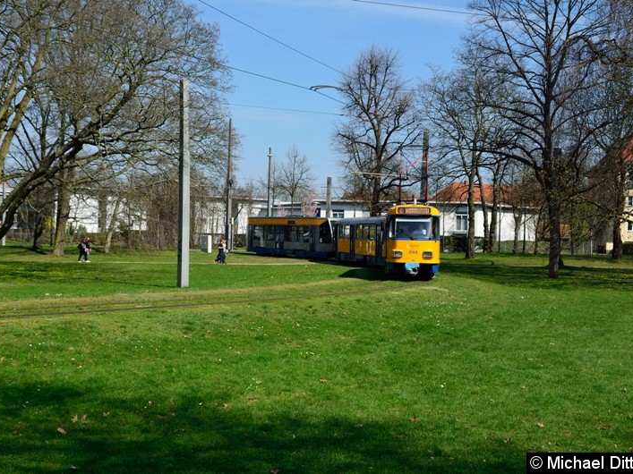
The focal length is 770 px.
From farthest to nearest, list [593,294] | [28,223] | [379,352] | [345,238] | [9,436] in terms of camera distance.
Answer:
[28,223]
[345,238]
[593,294]
[379,352]
[9,436]

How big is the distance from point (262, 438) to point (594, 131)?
29.1m

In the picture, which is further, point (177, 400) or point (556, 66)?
point (556, 66)

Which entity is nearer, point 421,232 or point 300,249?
point 421,232

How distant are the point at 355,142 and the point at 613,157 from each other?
29548 mm

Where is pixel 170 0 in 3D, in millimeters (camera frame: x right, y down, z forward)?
(-5615, -9110, 29380)

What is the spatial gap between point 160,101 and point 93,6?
13.7 ft

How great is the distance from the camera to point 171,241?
6596 centimetres

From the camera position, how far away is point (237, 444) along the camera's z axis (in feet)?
28.4

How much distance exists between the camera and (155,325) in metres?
15.4

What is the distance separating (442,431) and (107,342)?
683 cm

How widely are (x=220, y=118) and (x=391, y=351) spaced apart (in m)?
18.1

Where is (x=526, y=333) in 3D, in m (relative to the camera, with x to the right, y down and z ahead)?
(4.96, 2.28, 18.21)

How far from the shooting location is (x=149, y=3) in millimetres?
29229

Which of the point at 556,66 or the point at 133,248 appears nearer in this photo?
the point at 556,66

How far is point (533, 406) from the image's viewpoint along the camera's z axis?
35.6 ft

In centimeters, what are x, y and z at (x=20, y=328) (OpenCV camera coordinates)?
(-530, 164, 1363)

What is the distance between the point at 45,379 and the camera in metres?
11.0

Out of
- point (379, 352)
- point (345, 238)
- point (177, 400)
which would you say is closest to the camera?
point (177, 400)

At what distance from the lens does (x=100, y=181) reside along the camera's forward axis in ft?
99.7

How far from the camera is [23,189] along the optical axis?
104 feet

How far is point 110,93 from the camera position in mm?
28041

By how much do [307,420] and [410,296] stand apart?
14.9m
